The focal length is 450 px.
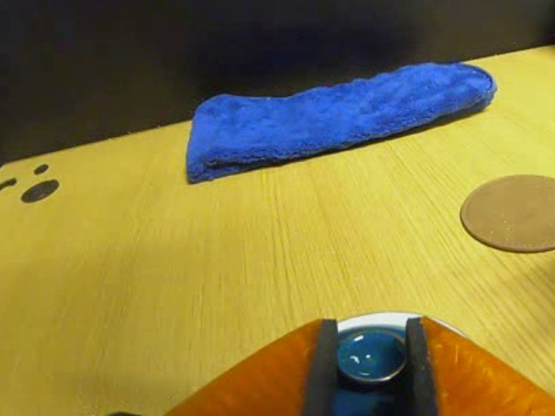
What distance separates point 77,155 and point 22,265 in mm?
251

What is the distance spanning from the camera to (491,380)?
97mm

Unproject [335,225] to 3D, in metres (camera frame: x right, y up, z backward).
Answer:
(0.043, -0.015, -0.324)

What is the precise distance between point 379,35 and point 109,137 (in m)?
0.40

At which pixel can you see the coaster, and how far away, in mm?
(525,213), 273 mm

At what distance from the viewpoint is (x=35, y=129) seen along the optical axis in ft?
1.80

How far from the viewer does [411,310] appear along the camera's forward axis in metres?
0.24

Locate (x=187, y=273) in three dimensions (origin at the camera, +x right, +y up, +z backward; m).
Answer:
(-0.066, -0.055, -0.315)

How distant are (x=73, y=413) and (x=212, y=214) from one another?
22.1 centimetres

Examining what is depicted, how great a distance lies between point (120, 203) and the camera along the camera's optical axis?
428mm

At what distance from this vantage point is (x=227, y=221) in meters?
0.36

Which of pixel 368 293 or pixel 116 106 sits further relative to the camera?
pixel 116 106

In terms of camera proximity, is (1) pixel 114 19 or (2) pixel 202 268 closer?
(2) pixel 202 268

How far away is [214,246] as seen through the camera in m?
0.34

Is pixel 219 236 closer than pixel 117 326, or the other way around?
pixel 117 326

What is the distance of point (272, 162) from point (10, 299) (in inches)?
11.59

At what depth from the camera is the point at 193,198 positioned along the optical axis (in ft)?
1.34

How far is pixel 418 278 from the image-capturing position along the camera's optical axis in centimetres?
25.7

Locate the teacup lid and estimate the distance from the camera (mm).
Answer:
[370, 354], 133 mm
